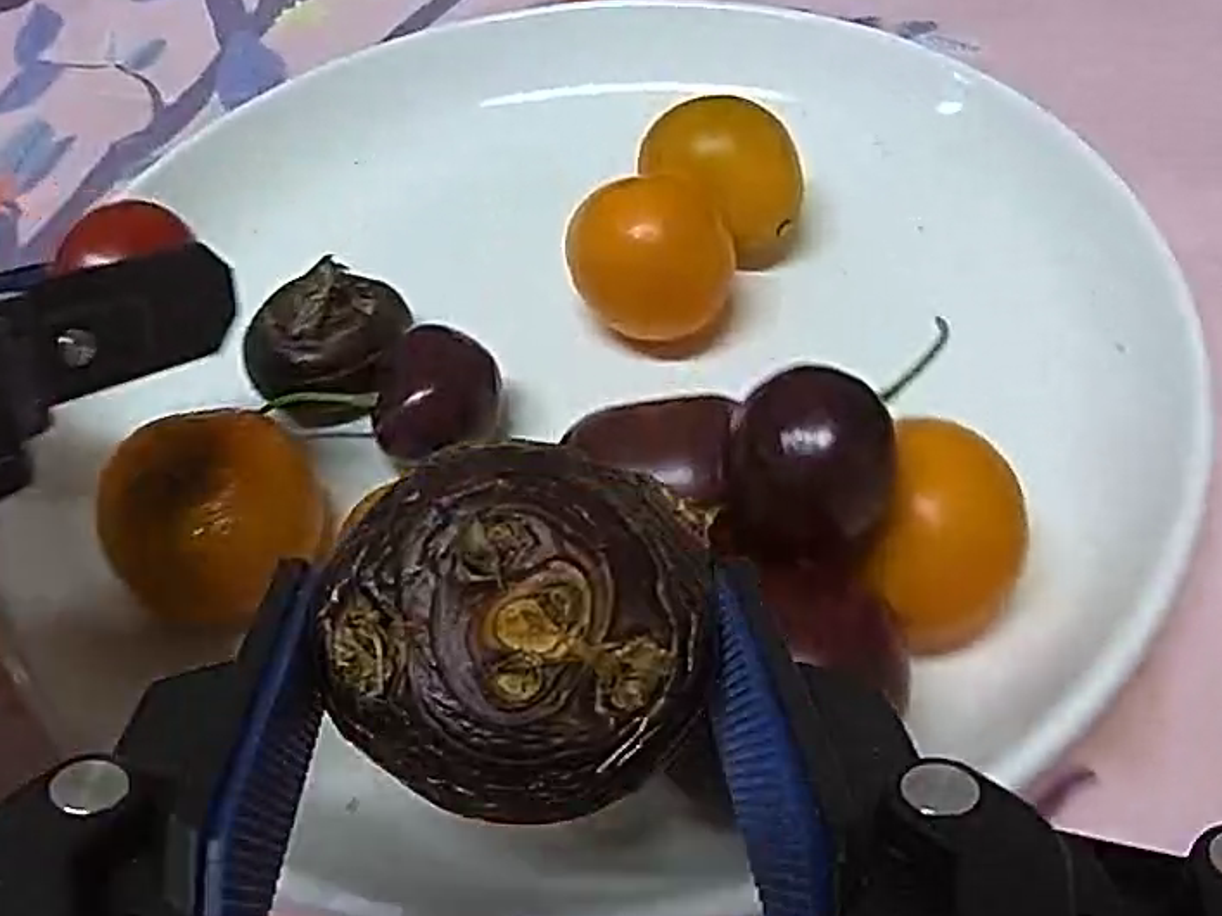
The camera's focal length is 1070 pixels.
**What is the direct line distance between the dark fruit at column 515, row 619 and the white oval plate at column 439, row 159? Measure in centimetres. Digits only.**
21.1

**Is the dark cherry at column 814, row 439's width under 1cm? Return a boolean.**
false

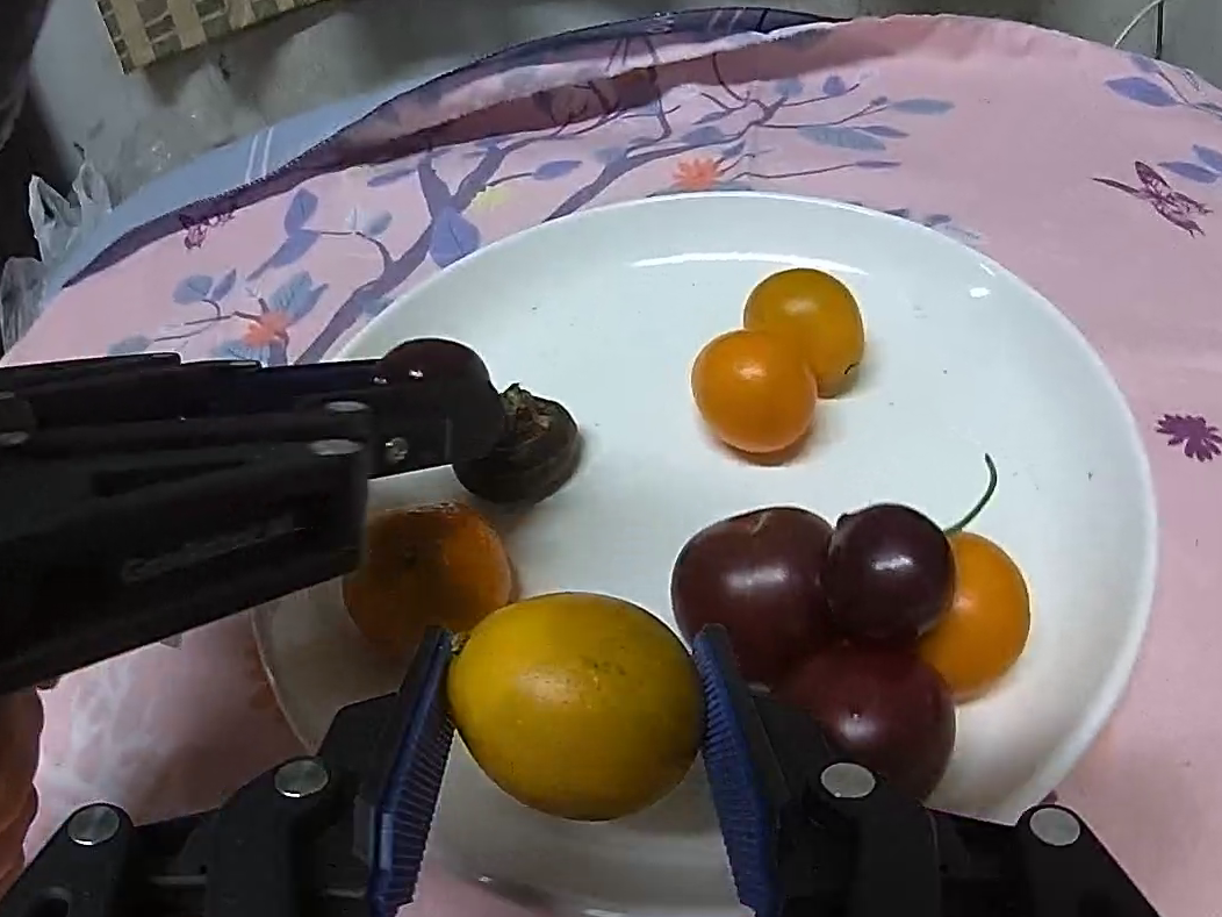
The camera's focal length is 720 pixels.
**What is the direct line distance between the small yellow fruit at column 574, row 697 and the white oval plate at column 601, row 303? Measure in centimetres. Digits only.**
19.9

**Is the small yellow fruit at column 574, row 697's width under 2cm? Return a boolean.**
false

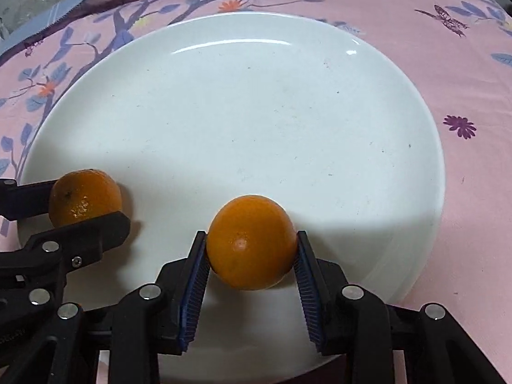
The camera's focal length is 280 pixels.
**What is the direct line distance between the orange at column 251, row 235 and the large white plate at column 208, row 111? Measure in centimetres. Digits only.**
11.5

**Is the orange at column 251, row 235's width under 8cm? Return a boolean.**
true

